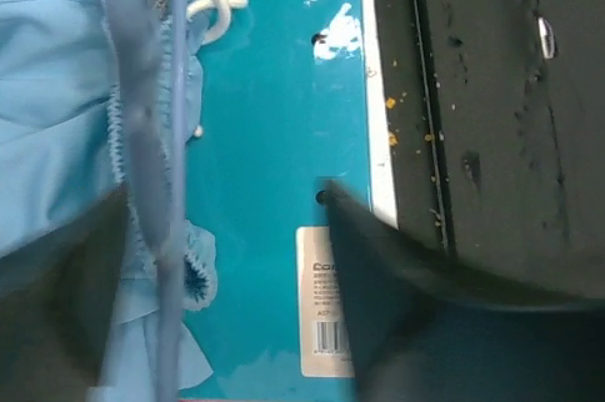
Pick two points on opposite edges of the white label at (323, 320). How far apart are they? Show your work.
True size ≈ 7.9 cm
Opposite edges: (318, 228), (327, 376)
Apparent size = √((327 - 318)² + (376 - 228)²) = 148 px
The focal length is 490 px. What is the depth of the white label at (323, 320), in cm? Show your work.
Distance = focal length × true size / apparent size = 490 × 7.9 / 148 = 26.2 cm
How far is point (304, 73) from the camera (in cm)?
27.1
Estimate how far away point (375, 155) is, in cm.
27.5
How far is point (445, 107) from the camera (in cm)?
28.4
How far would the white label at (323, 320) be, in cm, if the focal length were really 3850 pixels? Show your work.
Distance = focal length × true size / apparent size = 3850 × 7.9 / 148 = 205.5 cm
